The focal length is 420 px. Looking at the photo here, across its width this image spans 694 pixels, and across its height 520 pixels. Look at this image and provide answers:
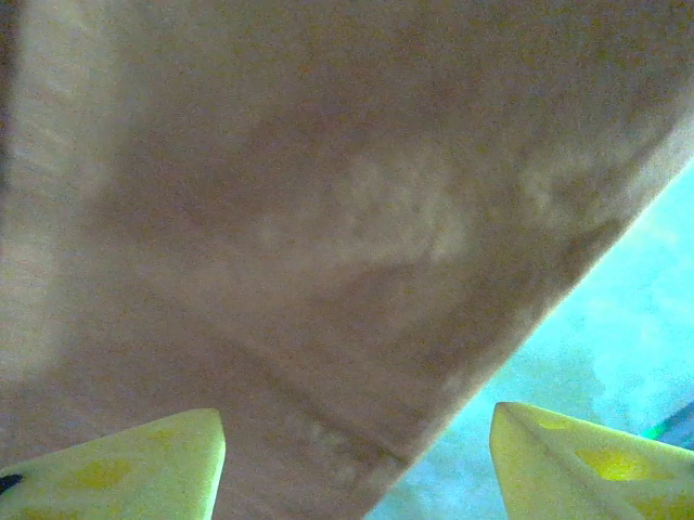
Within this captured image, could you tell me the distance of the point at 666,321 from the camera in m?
0.125

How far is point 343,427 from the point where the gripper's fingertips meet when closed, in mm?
84

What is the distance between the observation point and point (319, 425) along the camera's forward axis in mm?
173

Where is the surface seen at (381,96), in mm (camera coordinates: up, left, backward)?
(44, -8, -114)

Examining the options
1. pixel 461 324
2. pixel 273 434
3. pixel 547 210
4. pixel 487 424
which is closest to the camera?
pixel 547 210

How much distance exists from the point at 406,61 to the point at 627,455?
0.099 metres

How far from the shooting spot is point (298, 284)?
0.479 feet

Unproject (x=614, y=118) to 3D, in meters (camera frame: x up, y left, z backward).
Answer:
(0.036, -0.066, -0.105)

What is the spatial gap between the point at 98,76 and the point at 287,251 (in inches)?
3.17

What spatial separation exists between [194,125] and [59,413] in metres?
0.181

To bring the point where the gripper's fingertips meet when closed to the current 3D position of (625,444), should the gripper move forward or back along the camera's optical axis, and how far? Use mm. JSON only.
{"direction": "back", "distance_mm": 23}

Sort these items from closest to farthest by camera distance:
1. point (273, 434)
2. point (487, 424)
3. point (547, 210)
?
point (547, 210)
point (487, 424)
point (273, 434)

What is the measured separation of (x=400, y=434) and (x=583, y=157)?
11.8cm

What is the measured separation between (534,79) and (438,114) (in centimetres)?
2.5

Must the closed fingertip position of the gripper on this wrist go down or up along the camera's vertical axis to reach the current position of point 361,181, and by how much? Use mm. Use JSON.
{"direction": "up", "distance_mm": 60}

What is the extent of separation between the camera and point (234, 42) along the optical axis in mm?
116

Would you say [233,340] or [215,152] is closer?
[215,152]

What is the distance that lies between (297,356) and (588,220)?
0.108 meters

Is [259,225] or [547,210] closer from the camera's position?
[547,210]

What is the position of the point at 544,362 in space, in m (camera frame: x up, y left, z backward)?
(-0.034, -0.065, -0.141)

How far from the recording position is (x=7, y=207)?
163mm

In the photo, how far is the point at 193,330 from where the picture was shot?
6.60 inches

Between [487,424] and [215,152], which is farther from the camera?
[487,424]

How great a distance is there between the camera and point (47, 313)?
0.607 feet

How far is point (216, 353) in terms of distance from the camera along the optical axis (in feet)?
0.557

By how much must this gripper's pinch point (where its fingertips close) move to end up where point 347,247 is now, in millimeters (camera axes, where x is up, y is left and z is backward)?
(41, 3, -43)

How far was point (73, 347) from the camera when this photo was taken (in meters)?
0.191
